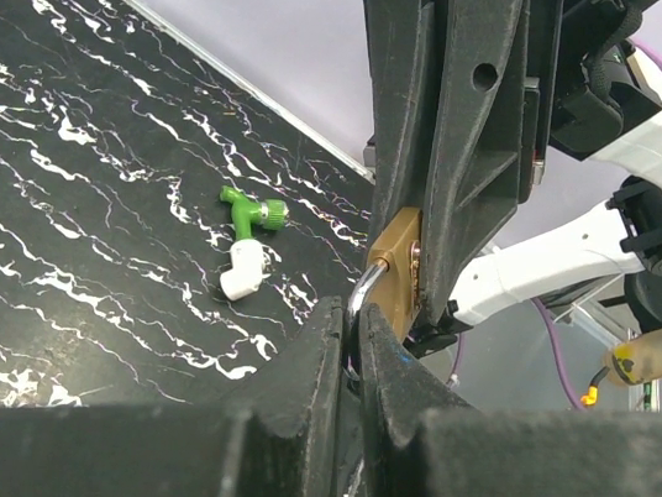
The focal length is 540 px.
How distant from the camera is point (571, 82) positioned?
0.27 metres

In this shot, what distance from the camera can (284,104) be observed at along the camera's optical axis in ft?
2.75

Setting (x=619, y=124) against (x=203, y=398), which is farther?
(x=203, y=398)

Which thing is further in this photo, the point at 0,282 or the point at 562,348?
the point at 562,348

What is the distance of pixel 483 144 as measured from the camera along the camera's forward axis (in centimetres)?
20.0

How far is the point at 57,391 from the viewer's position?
50.2cm

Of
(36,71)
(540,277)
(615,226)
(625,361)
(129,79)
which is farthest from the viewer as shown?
(625,361)

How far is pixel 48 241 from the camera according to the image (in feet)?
1.85

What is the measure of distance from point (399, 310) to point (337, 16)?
2.147ft

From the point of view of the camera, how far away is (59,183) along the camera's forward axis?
0.60 meters

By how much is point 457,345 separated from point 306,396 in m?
0.72

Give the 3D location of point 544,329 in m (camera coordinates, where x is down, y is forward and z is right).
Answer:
(0.136, 0.879, 0.359)

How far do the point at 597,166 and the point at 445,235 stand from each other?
68.2cm

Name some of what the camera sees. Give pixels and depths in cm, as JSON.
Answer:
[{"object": "steel shackle", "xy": [366, 292], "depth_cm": 14.5}]

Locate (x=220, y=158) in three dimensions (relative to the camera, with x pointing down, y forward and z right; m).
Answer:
(-0.119, 0.720, -0.146)

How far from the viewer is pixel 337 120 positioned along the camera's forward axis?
2.786 ft

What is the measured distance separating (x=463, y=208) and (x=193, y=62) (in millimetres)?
688

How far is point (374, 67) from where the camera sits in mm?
187
